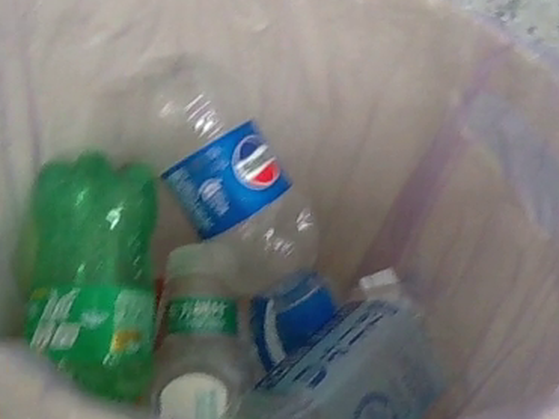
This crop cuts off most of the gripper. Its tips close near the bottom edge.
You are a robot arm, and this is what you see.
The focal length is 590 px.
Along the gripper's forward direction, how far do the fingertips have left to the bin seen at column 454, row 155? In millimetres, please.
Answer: Still 221 millimeters.
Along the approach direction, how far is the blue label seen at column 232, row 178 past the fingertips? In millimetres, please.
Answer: About 198 millimeters.
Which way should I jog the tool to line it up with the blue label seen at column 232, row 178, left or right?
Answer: left
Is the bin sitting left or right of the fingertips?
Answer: That's right.
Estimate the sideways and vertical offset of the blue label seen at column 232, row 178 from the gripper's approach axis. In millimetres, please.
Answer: It's 26 millimeters to the left and 55 millimeters down.
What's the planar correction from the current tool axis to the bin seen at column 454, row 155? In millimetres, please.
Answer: Aligning the claw with the bin seen at column 454, row 155 in the end effector's frame takes 89 millimeters to the right and 52 millimeters down.
